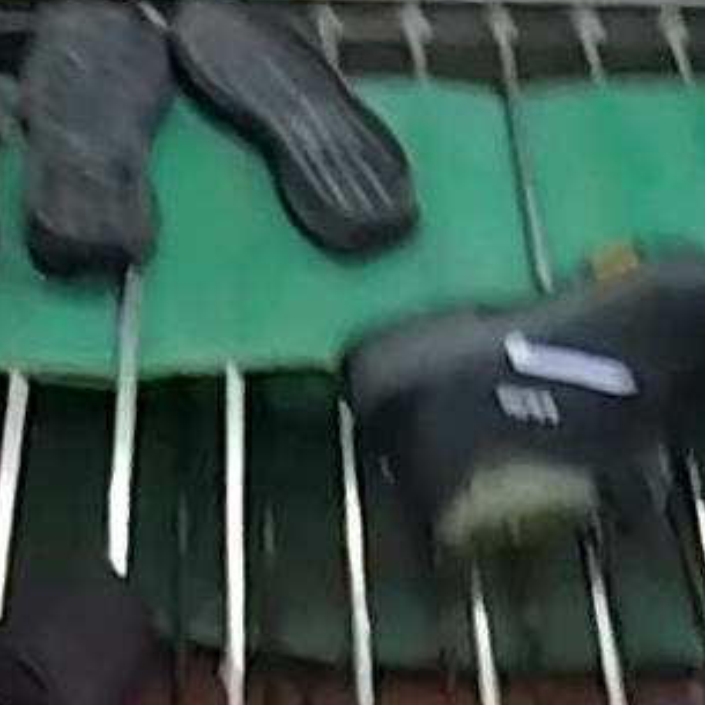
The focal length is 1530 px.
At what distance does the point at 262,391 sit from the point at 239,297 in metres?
0.28

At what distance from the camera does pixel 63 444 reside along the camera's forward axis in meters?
0.93

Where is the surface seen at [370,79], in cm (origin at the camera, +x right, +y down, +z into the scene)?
(1.4, -20.6, 117.1)

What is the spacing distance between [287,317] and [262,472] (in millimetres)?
266

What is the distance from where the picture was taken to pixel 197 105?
3.636 feet

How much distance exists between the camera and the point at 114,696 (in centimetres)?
76.3

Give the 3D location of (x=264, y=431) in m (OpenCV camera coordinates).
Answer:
(-0.072, 0.065, 1.254)

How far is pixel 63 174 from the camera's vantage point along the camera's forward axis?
105.0 cm

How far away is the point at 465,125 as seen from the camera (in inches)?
45.00

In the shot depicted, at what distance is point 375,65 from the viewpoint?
46.53 inches

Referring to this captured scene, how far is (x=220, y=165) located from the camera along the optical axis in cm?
107.2

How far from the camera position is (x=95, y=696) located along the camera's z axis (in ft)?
2.46

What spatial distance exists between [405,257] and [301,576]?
302 millimetres

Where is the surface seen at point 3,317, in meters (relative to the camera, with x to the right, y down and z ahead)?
(-0.227, -0.022, 0.993)

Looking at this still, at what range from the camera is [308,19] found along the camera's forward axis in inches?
47.61
